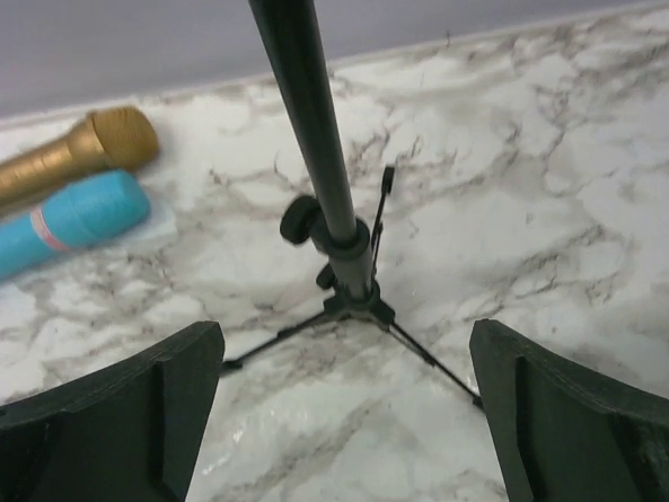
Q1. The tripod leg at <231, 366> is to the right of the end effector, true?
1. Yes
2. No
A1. 2

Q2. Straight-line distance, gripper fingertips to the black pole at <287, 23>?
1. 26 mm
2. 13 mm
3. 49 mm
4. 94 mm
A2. 4

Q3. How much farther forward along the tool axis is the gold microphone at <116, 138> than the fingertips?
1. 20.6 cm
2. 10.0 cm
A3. 1

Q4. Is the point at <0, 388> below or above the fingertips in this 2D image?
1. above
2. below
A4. 2

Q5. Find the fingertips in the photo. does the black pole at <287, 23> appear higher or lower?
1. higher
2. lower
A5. 1

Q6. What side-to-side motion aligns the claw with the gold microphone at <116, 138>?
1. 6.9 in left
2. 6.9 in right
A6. 1

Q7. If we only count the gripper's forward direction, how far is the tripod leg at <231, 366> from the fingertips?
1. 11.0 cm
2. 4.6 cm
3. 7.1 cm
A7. 3

